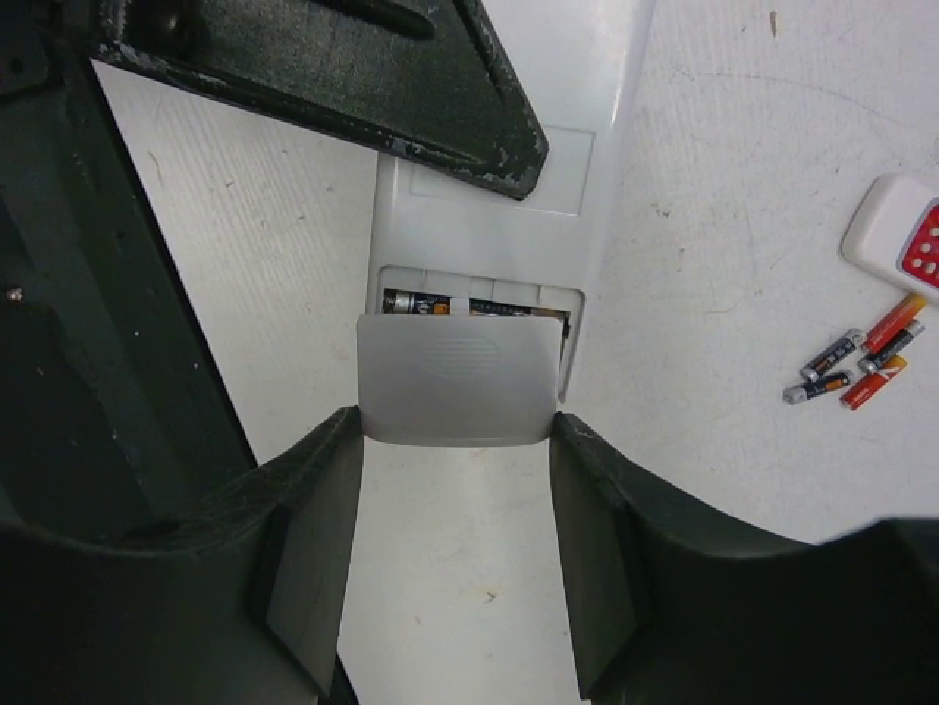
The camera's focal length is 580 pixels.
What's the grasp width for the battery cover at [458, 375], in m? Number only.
0.033
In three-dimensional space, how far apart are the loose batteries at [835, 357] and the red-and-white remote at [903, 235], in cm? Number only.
7.8
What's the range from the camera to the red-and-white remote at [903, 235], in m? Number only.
0.329
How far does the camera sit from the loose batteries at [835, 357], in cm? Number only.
35.4
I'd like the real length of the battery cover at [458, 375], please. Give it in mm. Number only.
48
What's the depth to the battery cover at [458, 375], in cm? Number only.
13.9
